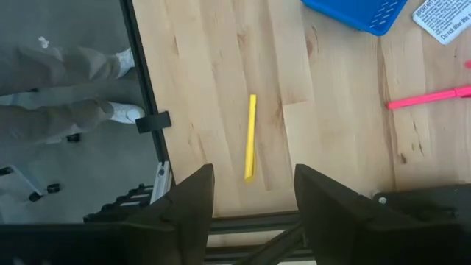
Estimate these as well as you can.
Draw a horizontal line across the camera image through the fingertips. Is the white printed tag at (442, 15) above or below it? The white printed tag at (442, 15) appears above the fingertips in the camera image.
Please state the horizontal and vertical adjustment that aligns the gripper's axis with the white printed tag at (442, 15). The in-plane displacement from the gripper axis to the white printed tag at (442, 15) amounts to 24.5 centimetres to the right and 8.9 centimetres up.
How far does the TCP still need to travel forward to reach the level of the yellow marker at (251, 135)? 24.4 centimetres more.
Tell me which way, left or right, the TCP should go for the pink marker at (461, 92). For the pink marker at (461, 92), it's right.
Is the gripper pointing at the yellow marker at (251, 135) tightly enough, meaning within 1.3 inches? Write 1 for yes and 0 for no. 0
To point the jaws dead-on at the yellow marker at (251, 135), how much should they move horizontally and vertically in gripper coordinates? Aligning the claw with the yellow marker at (251, 135) in the end effector's frame takes 1.6 centimetres to the right and 7.4 centimetres down.
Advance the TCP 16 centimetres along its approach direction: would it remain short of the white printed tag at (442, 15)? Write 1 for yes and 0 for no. 1
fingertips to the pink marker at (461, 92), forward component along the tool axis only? I'd say 19.9 centimetres.
